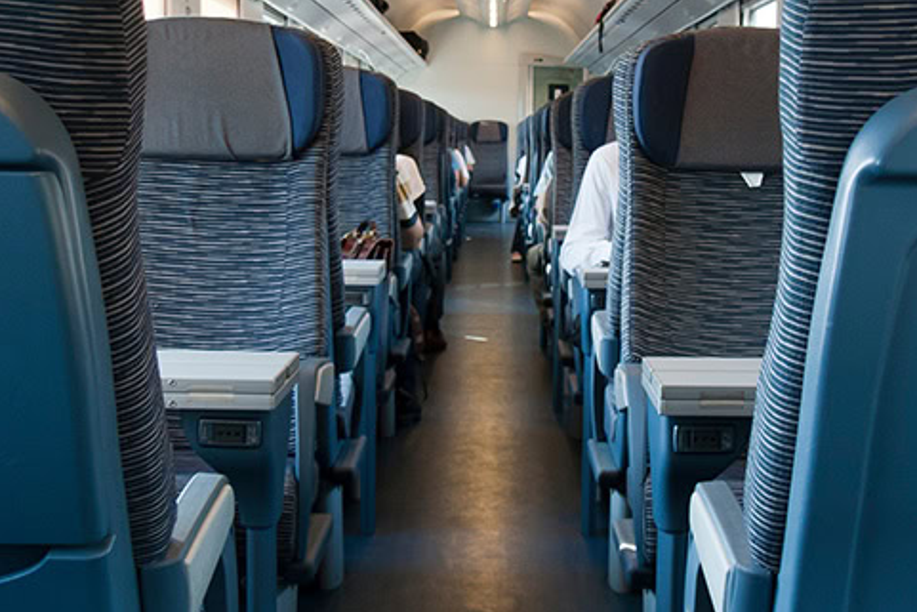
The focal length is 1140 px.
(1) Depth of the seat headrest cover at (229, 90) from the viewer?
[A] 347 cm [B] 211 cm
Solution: [B]
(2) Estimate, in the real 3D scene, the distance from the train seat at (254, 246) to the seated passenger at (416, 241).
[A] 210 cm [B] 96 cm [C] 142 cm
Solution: [A]
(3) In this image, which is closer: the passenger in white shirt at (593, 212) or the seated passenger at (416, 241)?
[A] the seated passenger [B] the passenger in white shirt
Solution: [B]
